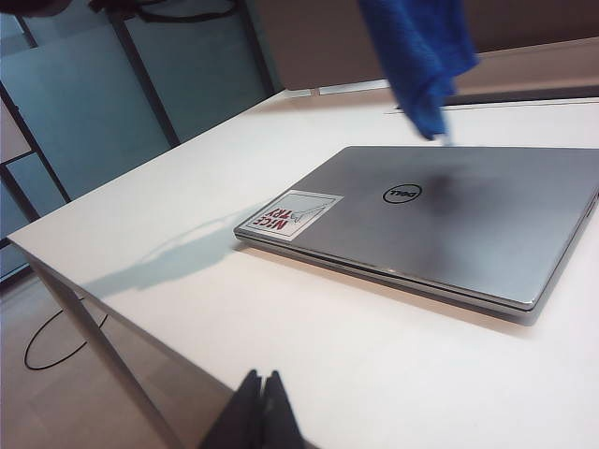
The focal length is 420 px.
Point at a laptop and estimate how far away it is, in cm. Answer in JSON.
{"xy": [469, 224], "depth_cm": 36.1}
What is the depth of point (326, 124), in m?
0.808
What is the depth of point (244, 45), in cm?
333.0
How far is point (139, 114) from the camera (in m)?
2.791
